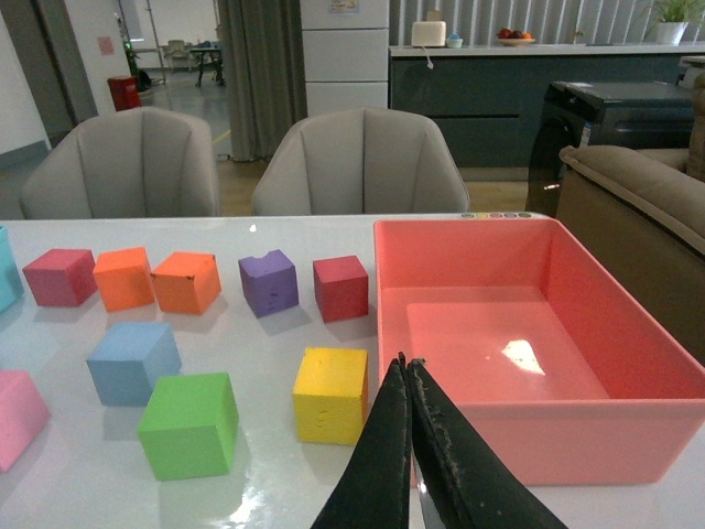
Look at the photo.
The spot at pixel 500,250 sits 59.9 cm from the camera.
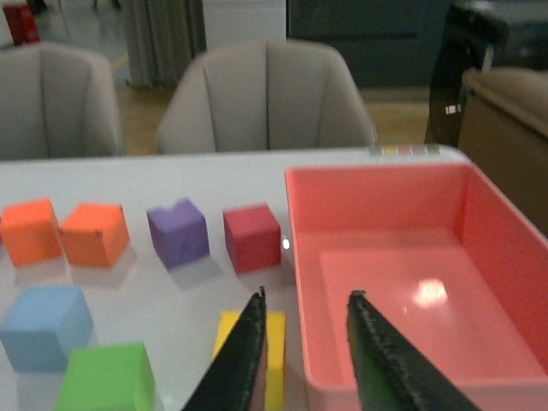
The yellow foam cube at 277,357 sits 35.8 cm from the camera.
